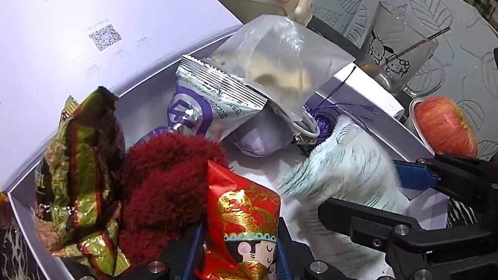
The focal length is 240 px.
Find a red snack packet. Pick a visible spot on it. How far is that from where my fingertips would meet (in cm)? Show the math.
Where the fingertips would meet: pixel (234, 222), depth ≈ 13.1 cm
Red snack packet: pixel (243, 209), depth ≈ 9.5 cm
Forward = object depth - fingertip depth = 9.5 - 13.1 = -3.6 cm
Right of the fingertips ≈ 0.4 cm
Down from the fingertips ≈ -1.5 cm
Total distance = √(forward² + right² + down²) = √((-3.6)² + 0.4² + (-1.5)²) = 3.9 cm
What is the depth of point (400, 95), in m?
0.270
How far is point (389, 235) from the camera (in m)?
0.082
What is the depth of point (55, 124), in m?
0.106
